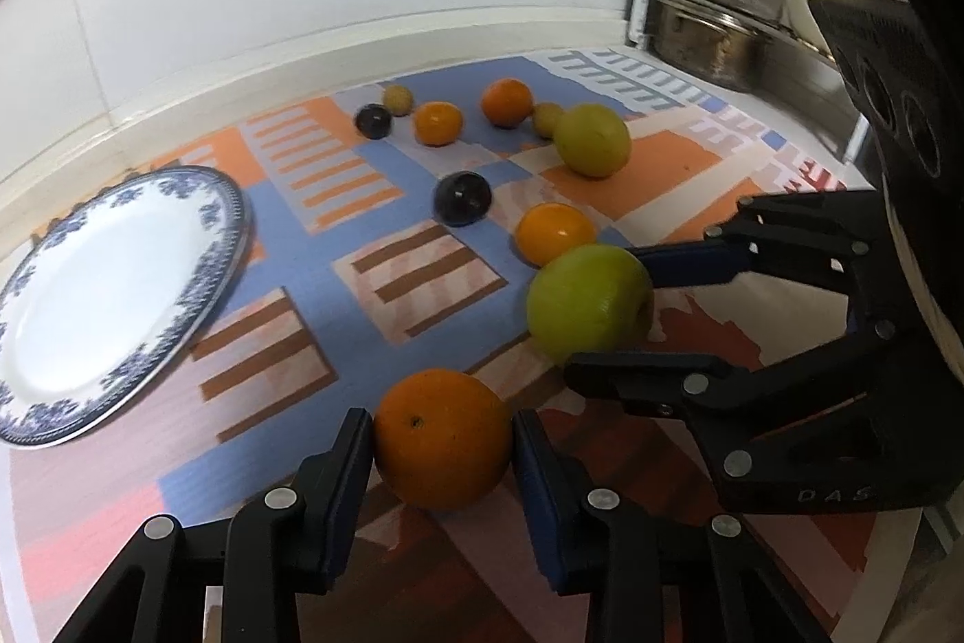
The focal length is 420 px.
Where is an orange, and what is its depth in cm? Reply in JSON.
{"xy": [442, 435], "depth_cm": 10.8}
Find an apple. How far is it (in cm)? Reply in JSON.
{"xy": [583, 303], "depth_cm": 13.3}
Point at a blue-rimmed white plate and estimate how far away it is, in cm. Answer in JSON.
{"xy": [101, 311], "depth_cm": 18.1}
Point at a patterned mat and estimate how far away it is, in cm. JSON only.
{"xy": [308, 231], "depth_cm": 22.0}
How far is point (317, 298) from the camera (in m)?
0.188
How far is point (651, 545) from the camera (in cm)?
6.1
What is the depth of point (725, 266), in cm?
13.3
